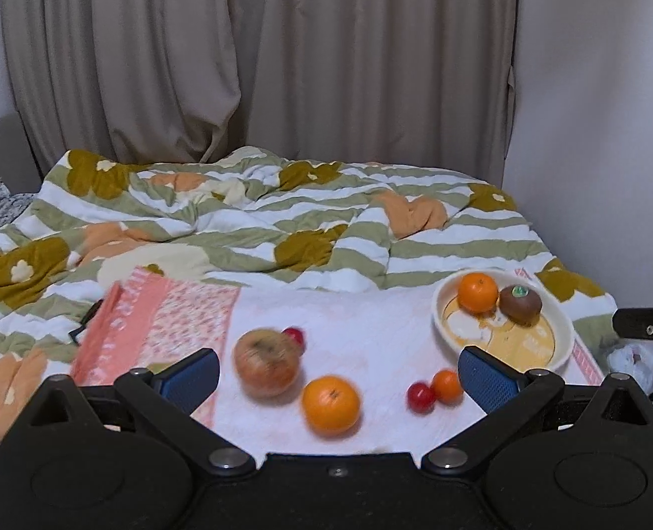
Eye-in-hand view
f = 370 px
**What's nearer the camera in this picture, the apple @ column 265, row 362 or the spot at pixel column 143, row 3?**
the apple @ column 265, row 362

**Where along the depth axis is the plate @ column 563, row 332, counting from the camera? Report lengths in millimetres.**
approx. 420 millimetres

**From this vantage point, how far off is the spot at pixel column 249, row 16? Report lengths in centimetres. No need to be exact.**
approx. 115 centimetres

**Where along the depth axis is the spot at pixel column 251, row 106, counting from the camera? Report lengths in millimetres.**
approx. 1355 millimetres

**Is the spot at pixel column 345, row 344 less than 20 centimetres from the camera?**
no

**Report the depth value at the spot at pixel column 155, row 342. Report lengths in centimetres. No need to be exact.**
approx. 43 centimetres

